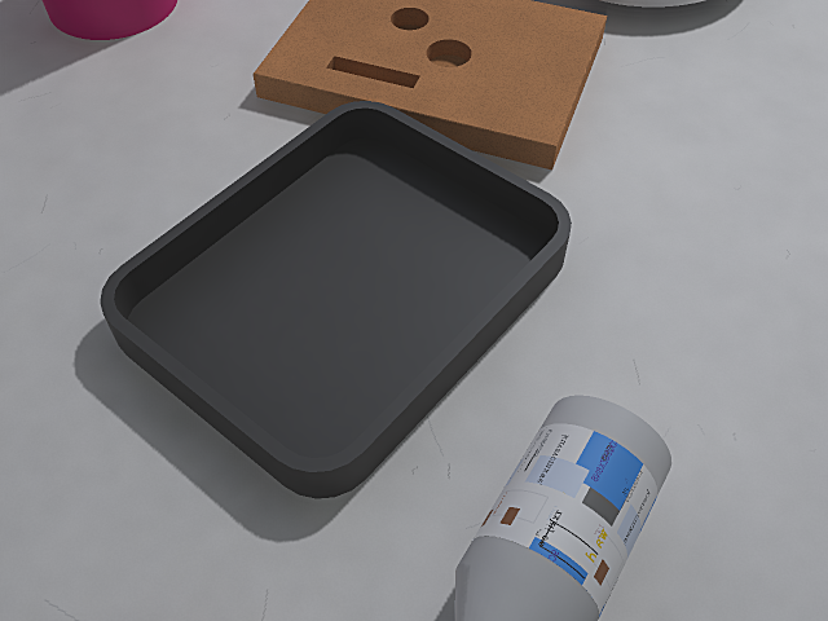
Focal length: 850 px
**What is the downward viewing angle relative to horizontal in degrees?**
53

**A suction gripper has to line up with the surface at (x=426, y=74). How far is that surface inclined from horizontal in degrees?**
1

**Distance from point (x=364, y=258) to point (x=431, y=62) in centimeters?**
14.6

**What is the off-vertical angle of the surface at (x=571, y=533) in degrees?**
78

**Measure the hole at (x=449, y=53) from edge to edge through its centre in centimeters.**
2.7

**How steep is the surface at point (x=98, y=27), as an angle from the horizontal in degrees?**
88

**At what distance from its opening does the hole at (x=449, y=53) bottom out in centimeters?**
1.1

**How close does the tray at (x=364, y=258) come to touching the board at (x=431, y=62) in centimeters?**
0.7

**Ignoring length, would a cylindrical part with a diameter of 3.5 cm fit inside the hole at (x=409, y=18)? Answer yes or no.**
No

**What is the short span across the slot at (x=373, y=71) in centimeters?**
1.2

